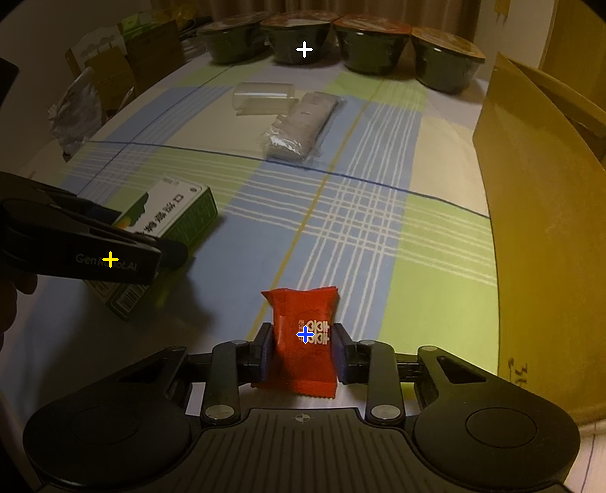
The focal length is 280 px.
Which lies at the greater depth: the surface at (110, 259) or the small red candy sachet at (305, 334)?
small red candy sachet at (305, 334)

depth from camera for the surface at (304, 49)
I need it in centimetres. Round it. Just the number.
39

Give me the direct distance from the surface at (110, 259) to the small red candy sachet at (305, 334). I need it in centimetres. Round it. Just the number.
10

